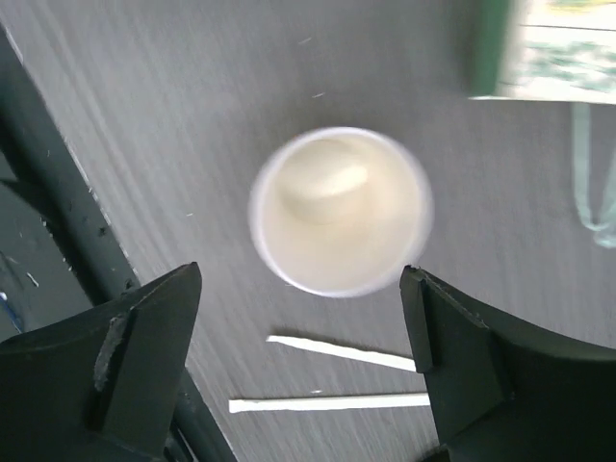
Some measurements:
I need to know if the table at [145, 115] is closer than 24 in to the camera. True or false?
true
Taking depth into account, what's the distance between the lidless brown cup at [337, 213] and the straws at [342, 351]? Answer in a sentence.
Taking depth into account, the lidless brown cup at [337, 213] and the straws at [342, 351] are 5.0 in apart.
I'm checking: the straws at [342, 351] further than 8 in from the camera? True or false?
true
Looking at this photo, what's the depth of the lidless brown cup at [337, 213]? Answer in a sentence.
The z-distance from the camera to the lidless brown cup at [337, 213] is 11.1 in.
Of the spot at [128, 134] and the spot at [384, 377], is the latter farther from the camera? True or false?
true
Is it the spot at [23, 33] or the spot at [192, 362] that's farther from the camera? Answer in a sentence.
Between the spot at [23, 33] and the spot at [192, 362], the one lying at greater depth is the spot at [192, 362].
